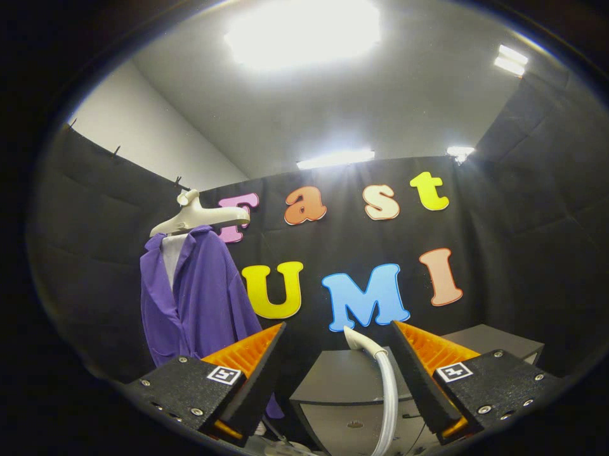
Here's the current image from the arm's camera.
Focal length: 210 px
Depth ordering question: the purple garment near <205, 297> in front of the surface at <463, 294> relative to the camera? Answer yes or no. yes
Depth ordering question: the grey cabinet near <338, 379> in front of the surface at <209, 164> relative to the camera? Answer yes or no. yes
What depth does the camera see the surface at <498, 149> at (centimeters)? 56.2 centimeters
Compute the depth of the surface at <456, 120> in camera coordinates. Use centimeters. 191.3 centimeters
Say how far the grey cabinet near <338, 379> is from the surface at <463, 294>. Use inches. 27.2 inches
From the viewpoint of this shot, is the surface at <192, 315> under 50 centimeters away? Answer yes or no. yes
